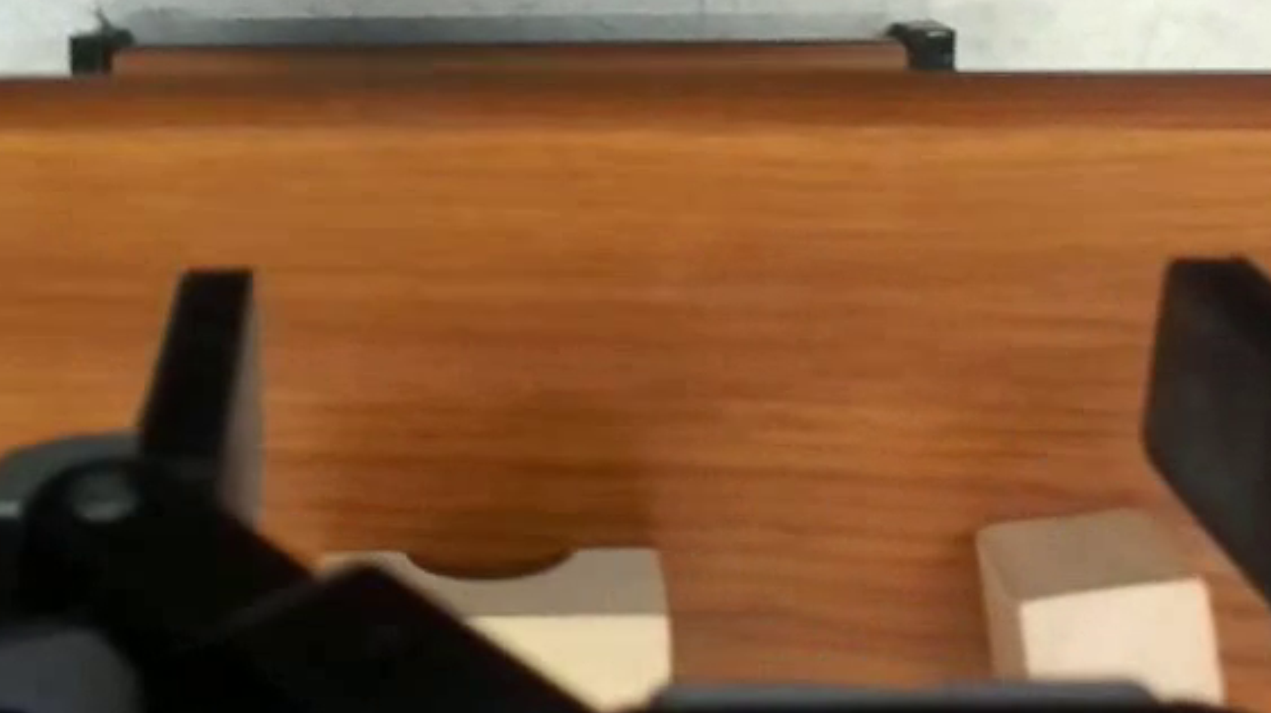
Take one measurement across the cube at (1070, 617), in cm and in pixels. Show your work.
True size ≈ 3.5 cm
Opposite edges: (985, 627), (1212, 602)
Apparent size = √((1212 - 985)² + (627 - 602)²) = 228 px
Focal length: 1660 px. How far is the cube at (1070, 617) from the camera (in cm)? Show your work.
Distance = focal length · true size / apparent size = 1660 · 3.5 / 228 = 25.5 cm
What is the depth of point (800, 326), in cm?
29.3
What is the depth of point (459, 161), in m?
0.294
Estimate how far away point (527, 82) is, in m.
0.299
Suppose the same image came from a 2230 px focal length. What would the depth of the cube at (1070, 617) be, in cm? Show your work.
Distance = focal length · true size / apparent size = 2230 · 3.5 / 228 = 34.2 cm
